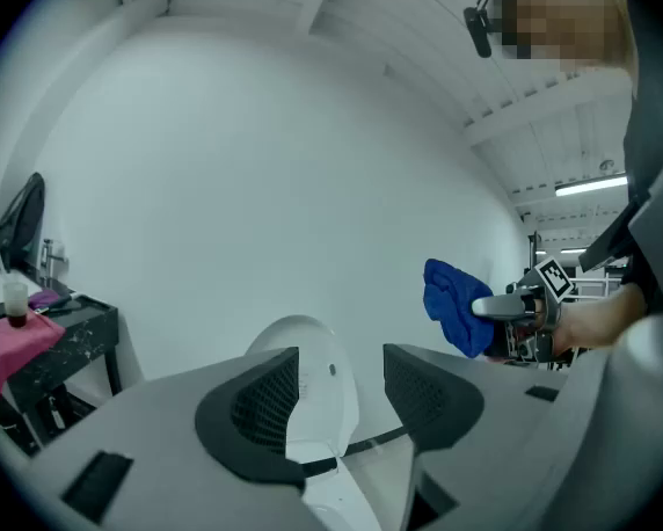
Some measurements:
Prompt: From pixel [194, 172], how far is the blue cloth located at [457, 305]? Give it in m. Format: JSON
Response: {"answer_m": 0.806}

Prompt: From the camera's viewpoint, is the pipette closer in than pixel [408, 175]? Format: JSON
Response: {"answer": null}

Prompt: How far back from the lens is the toilet lid? Give it in m. Format: JSON
Response: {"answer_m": 0.514}

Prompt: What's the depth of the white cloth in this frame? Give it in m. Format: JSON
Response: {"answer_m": null}

